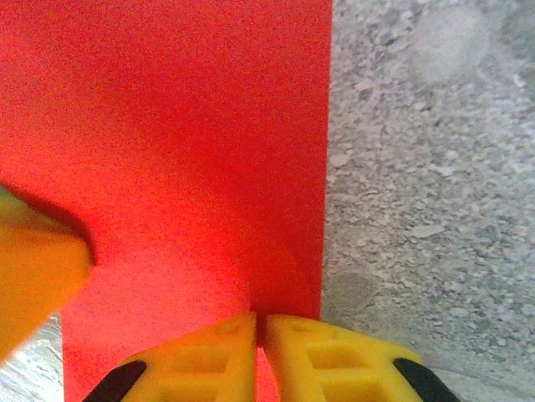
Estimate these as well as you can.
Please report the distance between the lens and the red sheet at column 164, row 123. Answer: 0.076 meters
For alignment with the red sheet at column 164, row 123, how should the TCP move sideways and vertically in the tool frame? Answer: Left 0.025 meters, up 0.056 meters
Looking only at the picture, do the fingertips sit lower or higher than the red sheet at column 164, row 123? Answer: Lower
